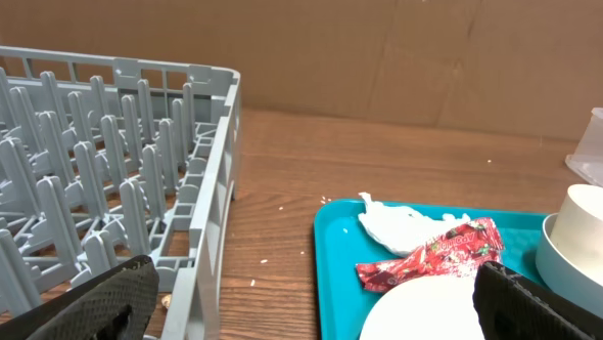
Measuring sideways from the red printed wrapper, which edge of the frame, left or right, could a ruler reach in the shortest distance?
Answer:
right
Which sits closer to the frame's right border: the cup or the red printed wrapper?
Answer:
the cup
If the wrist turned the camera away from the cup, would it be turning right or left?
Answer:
left
